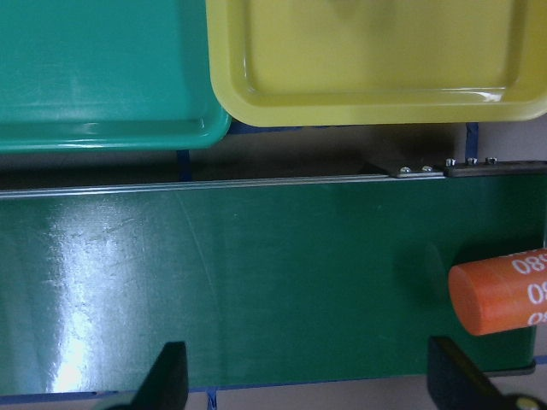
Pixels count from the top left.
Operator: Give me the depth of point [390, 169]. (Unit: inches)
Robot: About 11.3 inches.
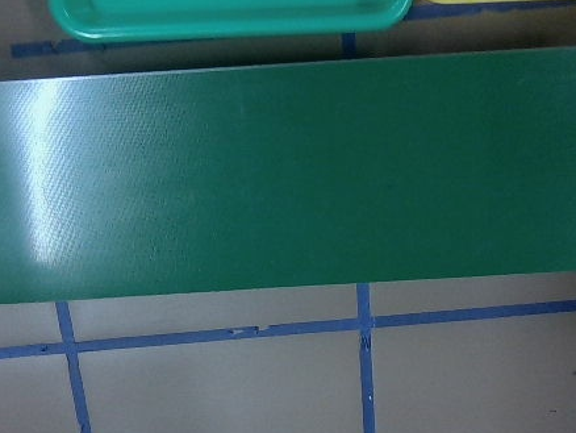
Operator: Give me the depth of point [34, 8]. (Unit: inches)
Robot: About 17.9 inches.
